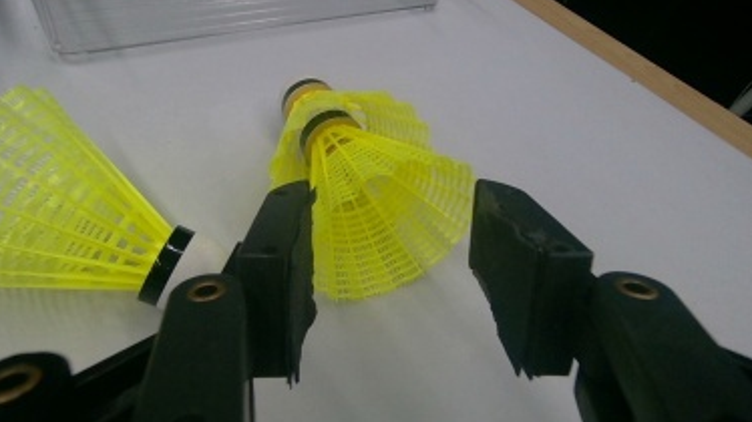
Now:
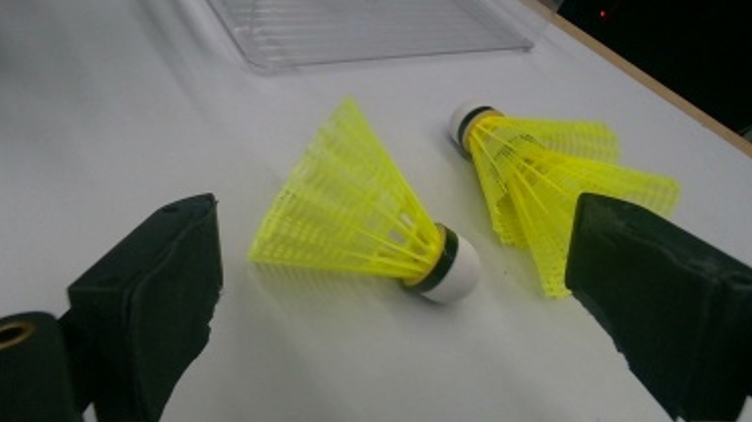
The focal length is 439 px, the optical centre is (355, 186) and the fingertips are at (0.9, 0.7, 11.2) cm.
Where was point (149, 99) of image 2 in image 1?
out of view
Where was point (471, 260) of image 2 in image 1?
[206, 266]
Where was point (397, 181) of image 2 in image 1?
[94, 177]
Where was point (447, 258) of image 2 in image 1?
[161, 267]
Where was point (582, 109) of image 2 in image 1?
[477, 71]
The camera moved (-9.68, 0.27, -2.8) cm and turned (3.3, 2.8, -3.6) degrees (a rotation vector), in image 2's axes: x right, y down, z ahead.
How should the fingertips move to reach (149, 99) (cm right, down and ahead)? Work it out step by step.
In image 1: out of view, so can't triangulate
Depth by eye ≈ 20.4 cm
Right of the camera = (x - centre x) × depth / focal length = (149 - 355) × 20.4 / 439 = -9.6 cm
Down from the camera = (y - centre y) × depth / focal length = (99 - 186) × 20.4 / 439 = -4.0 cm
From the fingertips = (right, down, depth) - fingertips = (-9.6, -4.0, 20.4) - (0.9, 0.7, 11.2) = (-10.5, -4.7, 9.2) cm
Between the fingers? no
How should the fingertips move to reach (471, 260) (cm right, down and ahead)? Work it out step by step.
In image 1: (206, 266)
Lens distortion: small
Corrected for the turn = (206, 266) rotated by (-3.3, -2.8, 3.6) degrees = (174, 284)
Disparity in x = 174 - 471 = -297 px
Pixels from centre = 174 - 355 = -181 px
Depth = (focal length × move right - pixels from centre × move ahead) / disparity = (439 × (-9.68) - (-181) × (-2.8)) / (-297) = (-4249.52 - 506.8) / (-297) = -4756.32 / (-297) = 16.0 cm
Right of the camera = (x - centre x) × depth / focal length = (471 - 355) × 16.0 / 439 = 4.2 cm
Down from the camera = (y - centre y) × depth / focal length = (260 - 186) × 16.0 / 439 = 2.7 cm
From the fingertips = (right, down, depth) - fingertips = (4.2, 2.7, 16.0) - (0.9, 0.7, 11.2) = (3.3, 2.0, 4.8) cm
Between the fingers? no
